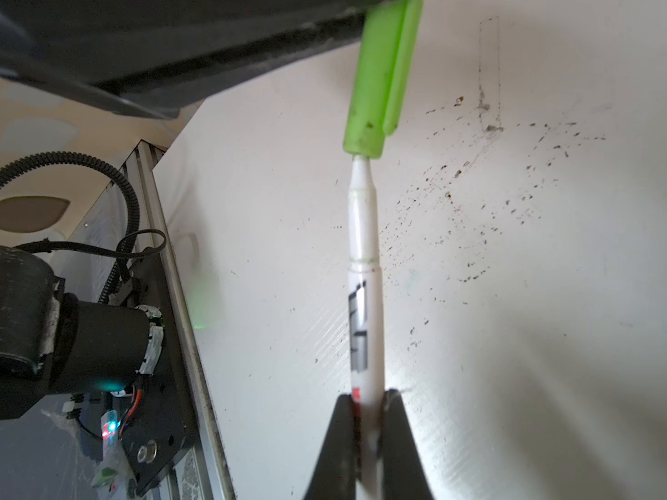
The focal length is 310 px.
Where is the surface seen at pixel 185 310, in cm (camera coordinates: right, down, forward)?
(-13.2, 5.1, 29.8)

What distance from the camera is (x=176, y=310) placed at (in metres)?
0.300

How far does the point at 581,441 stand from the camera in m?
0.114

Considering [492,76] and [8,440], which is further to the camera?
[8,440]

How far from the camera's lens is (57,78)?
0.069 m

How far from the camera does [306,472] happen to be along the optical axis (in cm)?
18.3

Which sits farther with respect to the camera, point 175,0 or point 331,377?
point 331,377

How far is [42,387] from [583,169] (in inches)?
13.31

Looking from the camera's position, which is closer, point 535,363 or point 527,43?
point 535,363

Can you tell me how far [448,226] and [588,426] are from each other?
103 mm

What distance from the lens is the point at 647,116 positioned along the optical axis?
0.125 metres

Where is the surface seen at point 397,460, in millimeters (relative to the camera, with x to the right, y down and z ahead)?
(14, 41, 65)

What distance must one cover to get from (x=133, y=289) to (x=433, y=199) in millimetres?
297

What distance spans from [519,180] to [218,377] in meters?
0.243

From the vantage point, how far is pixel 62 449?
33.5 cm

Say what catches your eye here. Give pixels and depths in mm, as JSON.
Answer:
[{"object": "held pen", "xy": [363, 254], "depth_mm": 82}, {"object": "held green cap", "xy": [381, 79], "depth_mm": 75}]

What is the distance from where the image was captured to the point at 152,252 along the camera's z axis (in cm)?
32.9

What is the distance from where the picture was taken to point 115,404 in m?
0.281
